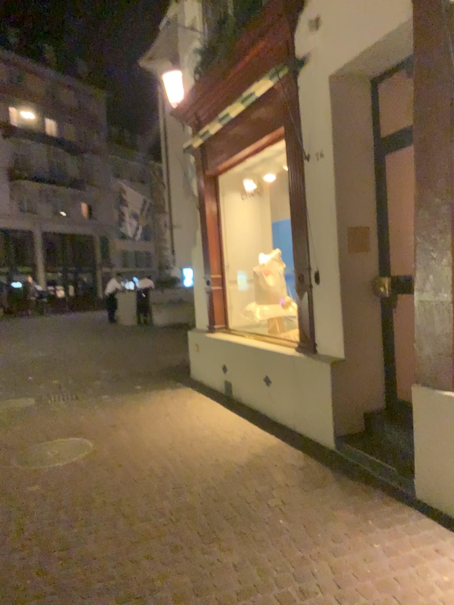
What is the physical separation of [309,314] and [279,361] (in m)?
0.63

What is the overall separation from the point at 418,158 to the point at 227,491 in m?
2.48

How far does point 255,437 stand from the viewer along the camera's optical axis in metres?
4.52

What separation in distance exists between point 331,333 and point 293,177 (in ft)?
4.62

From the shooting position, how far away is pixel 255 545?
2.77 meters

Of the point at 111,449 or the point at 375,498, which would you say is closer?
the point at 375,498

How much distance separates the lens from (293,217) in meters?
4.50

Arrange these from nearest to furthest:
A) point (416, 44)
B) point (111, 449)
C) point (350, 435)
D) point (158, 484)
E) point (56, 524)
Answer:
1. point (416, 44)
2. point (56, 524)
3. point (158, 484)
4. point (350, 435)
5. point (111, 449)

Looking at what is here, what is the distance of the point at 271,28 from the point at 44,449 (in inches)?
168

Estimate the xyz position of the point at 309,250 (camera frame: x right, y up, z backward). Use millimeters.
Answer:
(727, 394, -4395)

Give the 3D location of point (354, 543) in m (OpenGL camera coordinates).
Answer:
(0.68, -1.31, -2.68)

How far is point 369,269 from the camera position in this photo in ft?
13.4

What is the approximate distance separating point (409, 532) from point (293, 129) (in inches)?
127

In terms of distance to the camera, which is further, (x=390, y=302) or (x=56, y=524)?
(x=390, y=302)

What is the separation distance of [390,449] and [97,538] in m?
2.09

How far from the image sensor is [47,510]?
344 centimetres

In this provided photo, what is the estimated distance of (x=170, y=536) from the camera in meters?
2.95

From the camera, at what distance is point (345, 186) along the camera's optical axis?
397cm

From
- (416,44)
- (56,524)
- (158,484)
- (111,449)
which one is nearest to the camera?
(416,44)

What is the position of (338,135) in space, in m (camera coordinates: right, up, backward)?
(0.87, 1.25, -3.94)

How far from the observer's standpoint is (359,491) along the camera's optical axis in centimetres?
327

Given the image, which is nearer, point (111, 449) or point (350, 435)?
point (350, 435)

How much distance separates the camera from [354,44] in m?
3.54
